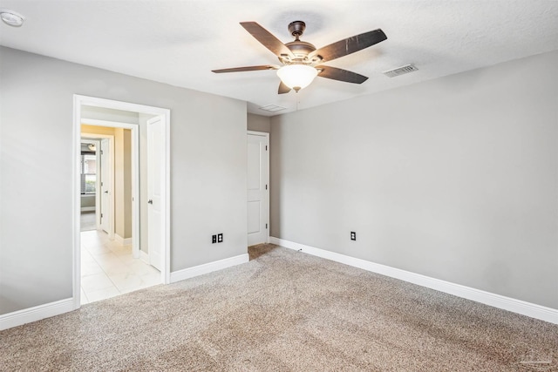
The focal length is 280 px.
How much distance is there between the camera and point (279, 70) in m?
2.03

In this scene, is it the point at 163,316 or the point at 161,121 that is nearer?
the point at 163,316

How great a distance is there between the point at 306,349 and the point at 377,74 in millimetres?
2816

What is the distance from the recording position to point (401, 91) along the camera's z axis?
3.58 metres

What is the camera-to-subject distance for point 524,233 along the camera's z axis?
8.95ft

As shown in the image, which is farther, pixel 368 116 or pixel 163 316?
pixel 368 116

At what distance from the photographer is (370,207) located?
3947 mm

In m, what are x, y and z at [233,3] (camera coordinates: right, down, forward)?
(-0.30, -1.18, 1.82)

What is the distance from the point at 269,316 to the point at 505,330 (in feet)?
6.75

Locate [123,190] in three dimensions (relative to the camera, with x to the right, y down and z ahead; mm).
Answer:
(-2915, 82, 5281)

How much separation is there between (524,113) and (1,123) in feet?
15.6

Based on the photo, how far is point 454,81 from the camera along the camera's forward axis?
3125mm

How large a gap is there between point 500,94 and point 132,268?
195 inches

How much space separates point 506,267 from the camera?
2830 millimetres

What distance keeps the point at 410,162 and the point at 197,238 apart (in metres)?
2.92

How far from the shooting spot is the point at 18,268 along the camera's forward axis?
8.25ft

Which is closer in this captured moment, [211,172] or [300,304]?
[300,304]

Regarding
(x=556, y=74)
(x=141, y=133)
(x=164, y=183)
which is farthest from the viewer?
(x=141, y=133)

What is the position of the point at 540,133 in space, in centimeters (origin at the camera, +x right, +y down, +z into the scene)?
(244, -49, 262)

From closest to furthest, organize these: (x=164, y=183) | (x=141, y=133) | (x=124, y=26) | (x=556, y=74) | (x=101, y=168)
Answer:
(x=124, y=26) < (x=556, y=74) < (x=164, y=183) < (x=141, y=133) < (x=101, y=168)

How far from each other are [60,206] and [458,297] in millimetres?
4220

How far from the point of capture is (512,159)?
278cm

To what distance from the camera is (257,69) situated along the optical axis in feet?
6.97
